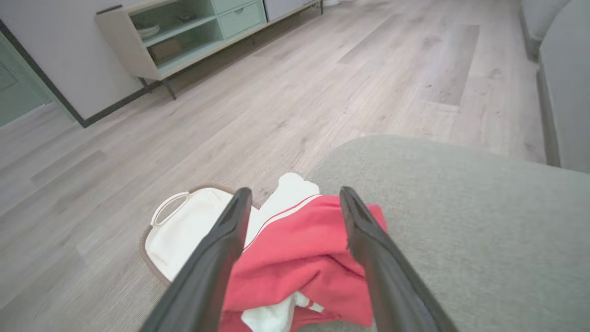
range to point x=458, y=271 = 17.7cm.
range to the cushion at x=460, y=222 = 20.6cm.
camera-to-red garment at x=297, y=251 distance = 15.8cm.
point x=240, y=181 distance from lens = 82.7cm.
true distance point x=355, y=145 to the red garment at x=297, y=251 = 21.9cm.
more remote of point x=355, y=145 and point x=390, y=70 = Point x=390, y=70.
